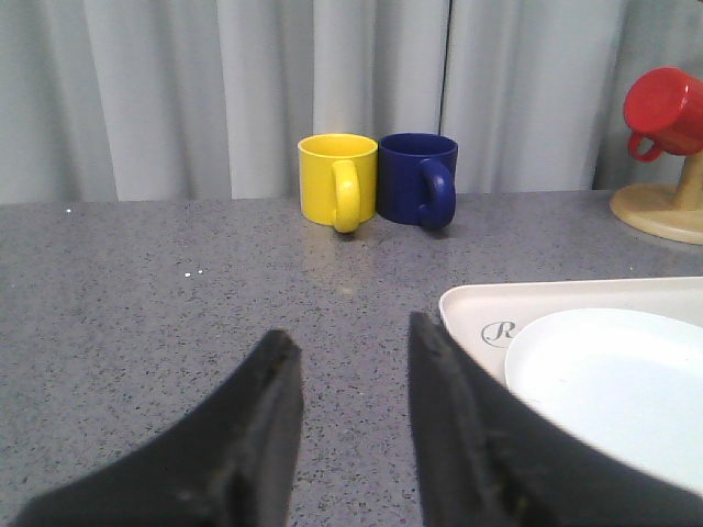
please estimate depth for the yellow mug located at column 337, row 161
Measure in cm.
56.4 centimetres or so.
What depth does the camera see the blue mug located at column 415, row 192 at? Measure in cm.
58.3 centimetres from the camera.
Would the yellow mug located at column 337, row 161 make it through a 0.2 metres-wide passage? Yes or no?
yes
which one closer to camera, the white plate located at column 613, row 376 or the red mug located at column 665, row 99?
The white plate sits closer.
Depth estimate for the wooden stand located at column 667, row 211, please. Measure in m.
Depth: 0.611 metres.
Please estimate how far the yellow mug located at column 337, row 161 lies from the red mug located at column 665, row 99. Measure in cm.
Estimated: 31.6 centimetres.
